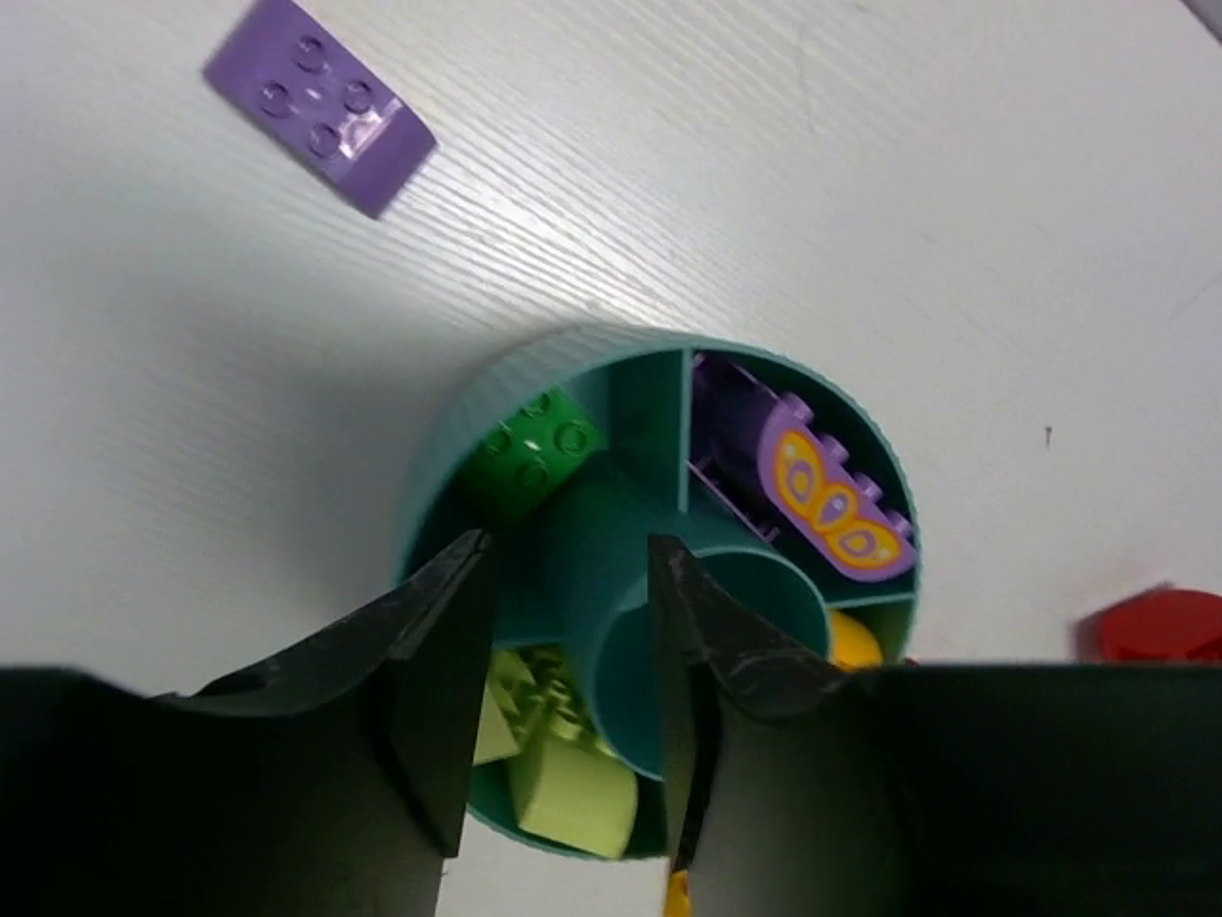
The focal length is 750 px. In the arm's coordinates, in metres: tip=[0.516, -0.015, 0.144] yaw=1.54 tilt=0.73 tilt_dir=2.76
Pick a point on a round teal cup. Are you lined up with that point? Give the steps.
Round teal cup: pixel (575, 591)
Where the gripper would land if lowered vertically: (506, 473)
Offset right in the picture ≈ 0.009 m
Offset up in the picture ≈ -0.022 m
Picture right, in the arm's axes = (cos(yaw), sin(yaw)) = (cos(1.54), sin(1.54)) = (0.031, 1.000)
Picture up, in the arm's axes = (-sin(yaw), cos(yaw)) = (-1.000, 0.031)
Move = offset right · picture right + offset up · picture up = 0.009 · (0.031, 1.000) + (-0.022) · (-1.000, 0.031) = (0.022, 0.008) m
New position = tip + move = (0.516, -0.015) + (0.022, 0.008) = (0.538, -0.007) m
Distance to move = √(0.022² + 0.008²) = 0.023 m
Lined up (within 0.02 m)? 0.023 ≥ 0.02, so no
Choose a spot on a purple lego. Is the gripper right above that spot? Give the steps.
Purple lego: pixel (281, 67)
Where the gripper would land if lowered vertically: (506, 473)
Offset right in the picture ≈ -0.057 m
Offset up in the picture ≈ 0.113 m
Picture right, in the arm's axes = (cos(yaw), sin(yaw)) = (cos(1.54), sin(1.54)) = (0.031, 1.000)
Picture up, in the arm's axes = (-sin(yaw), cos(yaw)) = (-1.000, 0.031)
Move = offset right · picture right + offset up · picture up = -0.057 · (0.031, 1.000) + 0.113 · (-1.000, 0.031) = (-0.115, -0.053) m
New position = tip + move = (0.516, -0.015) + (-0.115, -0.053) = (0.401, -0.068) m
Distance to move = √((-0.115)² + (-0.053)²) = 0.127 m
Lined up (within 0.02 m)? 0.127 ≥ 0.02, so no
